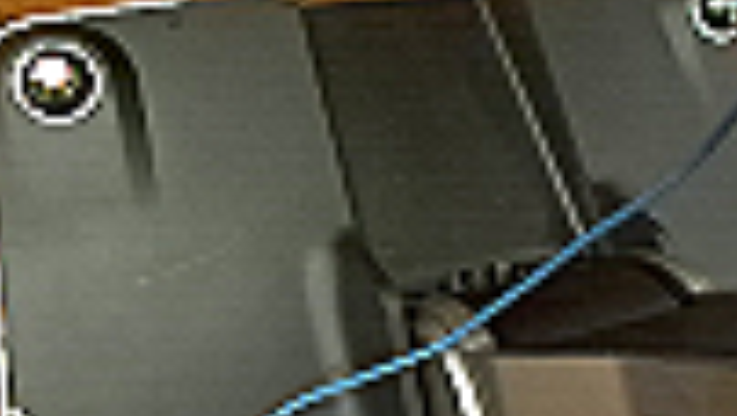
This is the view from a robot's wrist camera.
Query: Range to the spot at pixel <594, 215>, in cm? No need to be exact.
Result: Depth: 52 cm.
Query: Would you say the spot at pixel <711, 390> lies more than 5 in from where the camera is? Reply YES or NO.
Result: YES.
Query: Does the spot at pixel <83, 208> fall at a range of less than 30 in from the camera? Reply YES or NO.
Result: YES.
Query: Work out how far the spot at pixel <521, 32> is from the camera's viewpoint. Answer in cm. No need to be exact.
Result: The spot at pixel <521, 32> sits about 56 cm away.
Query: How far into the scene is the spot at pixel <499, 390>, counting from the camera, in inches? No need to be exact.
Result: Looks like 13 in.
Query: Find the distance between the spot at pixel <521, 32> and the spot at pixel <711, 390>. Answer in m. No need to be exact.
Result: About 0.39 m apart.
